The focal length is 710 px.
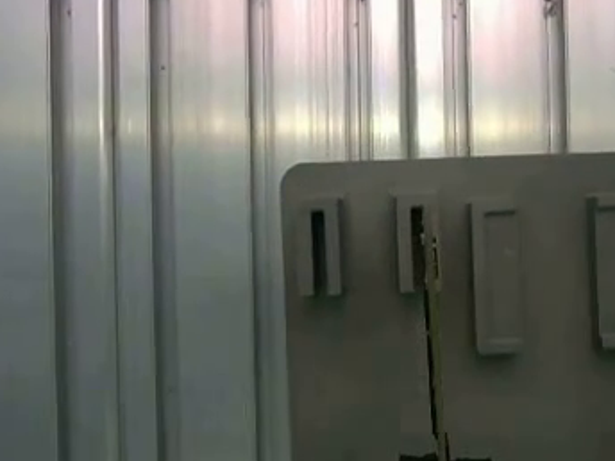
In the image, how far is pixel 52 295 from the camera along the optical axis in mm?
297

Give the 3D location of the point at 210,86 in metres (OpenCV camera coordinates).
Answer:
(-0.039, -0.058, 0.291)

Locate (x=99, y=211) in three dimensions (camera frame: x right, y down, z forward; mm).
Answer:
(-83, -8, 296)

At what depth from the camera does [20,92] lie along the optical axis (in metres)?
0.30

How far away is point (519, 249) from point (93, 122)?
176 mm

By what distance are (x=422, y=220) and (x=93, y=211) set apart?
133 mm

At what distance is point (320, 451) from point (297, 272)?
7.3 centimetres

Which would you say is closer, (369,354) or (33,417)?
(369,354)

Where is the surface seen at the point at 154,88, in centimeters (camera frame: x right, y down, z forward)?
(-6.1, -5.8, 29.6)

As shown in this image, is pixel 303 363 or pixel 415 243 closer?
pixel 415 243

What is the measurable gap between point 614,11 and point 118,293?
0.23 metres

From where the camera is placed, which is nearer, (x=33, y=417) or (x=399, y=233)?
(x=399, y=233)

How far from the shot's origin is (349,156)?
0.28 m

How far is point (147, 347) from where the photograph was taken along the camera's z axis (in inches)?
11.59

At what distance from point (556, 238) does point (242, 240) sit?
12.4 centimetres

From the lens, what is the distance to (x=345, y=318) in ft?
0.91

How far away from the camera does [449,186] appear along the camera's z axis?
27.1 cm

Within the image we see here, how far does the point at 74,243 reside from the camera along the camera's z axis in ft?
0.98

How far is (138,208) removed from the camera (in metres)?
0.29

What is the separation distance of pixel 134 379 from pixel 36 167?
9.4 cm

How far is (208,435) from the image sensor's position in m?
0.29
